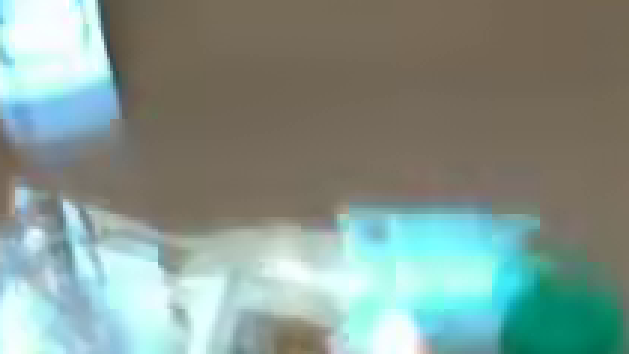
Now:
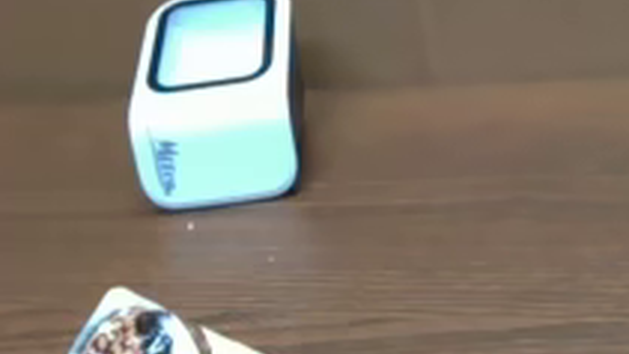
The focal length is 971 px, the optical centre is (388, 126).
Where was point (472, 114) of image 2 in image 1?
[231, 3]
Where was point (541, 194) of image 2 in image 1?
[285, 72]
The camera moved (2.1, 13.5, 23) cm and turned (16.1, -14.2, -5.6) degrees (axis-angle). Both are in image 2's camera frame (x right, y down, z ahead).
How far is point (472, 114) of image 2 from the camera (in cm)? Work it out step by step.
Match in image 1: (231, 3)
Lens distortion: small
Without the rotation = (231, 3) rotated by (-16.1, 14.2, 5.6) degrees = (474, 276)
Parallax in y = 276 - 114 = 162 px
Pixels from centre = 276 - 126 = 150 px
Depth = (focal length * move down - pixels from centre * move ahead) / parallax = (971 * 13.5 - 150 * 23) / 162 = (13108.5 - 3450) / 162 = 9658.5 / 162 = 59.6 cm
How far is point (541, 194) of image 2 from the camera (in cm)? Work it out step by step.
Match in image 1: (285, 72)
Lens distortion: small
Without the rotation = (285, 72) rotated by (-16.1, 14.2, 5.6) degrees = (521, 352)
Parallax in y = 352 - 194 = 158 px
Pixels from centre = 352 - 126 = 226 px
Depth = (focal length * move down - pixels from centre * move ahead) / parallax = (971 * 13.5 - 226 * 23) / 158 = (13108.5 - 5198) / 158 = 7910.5 / 158 = 50.1 cm
